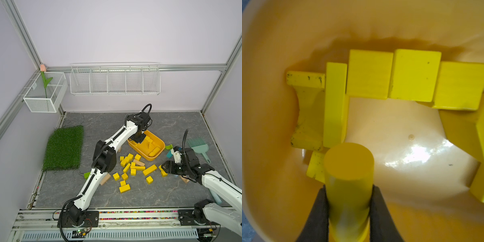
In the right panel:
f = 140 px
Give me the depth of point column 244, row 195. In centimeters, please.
7.9 cm
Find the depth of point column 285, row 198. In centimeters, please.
10.9 cm
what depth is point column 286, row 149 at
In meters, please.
0.114 m
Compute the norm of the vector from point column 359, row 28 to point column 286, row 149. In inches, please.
4.3 in
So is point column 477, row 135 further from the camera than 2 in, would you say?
Yes
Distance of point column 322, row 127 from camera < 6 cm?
No
